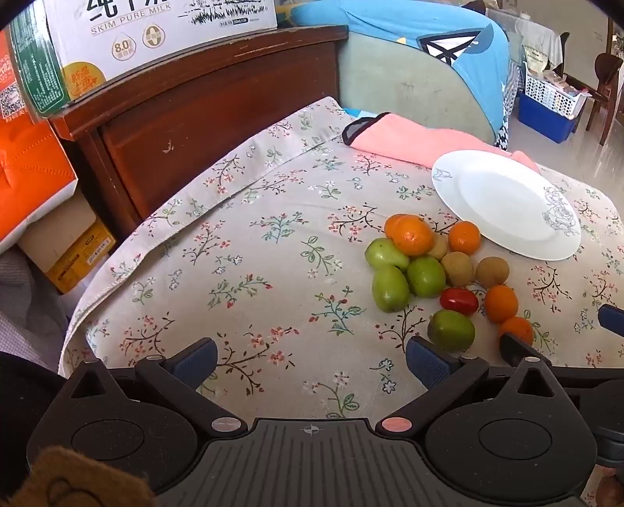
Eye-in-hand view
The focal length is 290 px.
> If the column index for the green fruit at (390, 289) were accidentally copied from the orange at (499, 302), would it be too small or too large, with columns numbered left to right?
(A) too small
(B) too large
(B)
> Suppose the image were accidentally flipped horizontally. Would the green fruit at (390, 289) then show up to the left or right of the orange at (499, 302)?
(A) right
(B) left
(A)
